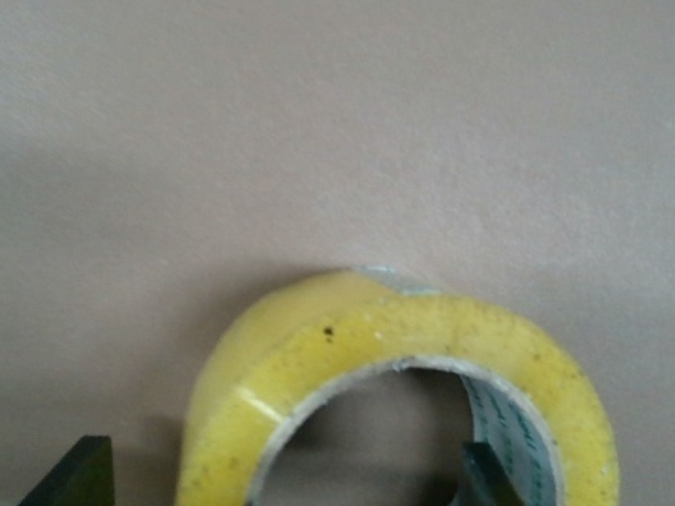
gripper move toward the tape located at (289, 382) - Right 0.3 cm, up 3.9 cm and back 4.1 cm.
